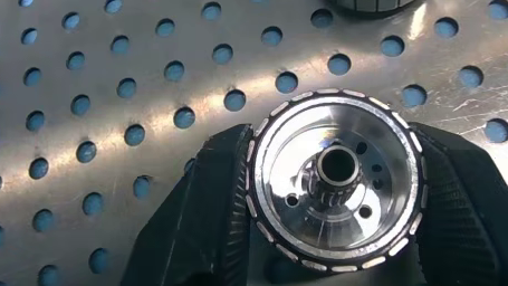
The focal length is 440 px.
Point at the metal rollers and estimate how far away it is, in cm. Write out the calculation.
Pixel: (333, 182)
Opposite edges: (330, 270), (342, 91)
Size in pixels = √((342 − 330)² + (270 − 91)²) = 179 px
Real size ≈ 3.5 cm
Depth = focal length × real size ÷ size in pixels = 440 × 3.5 ÷ 179 = 8.6 cm
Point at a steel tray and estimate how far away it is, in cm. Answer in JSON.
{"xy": [57, 21], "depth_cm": 15.0}
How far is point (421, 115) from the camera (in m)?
0.116
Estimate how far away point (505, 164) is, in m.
0.108
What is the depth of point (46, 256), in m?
0.119
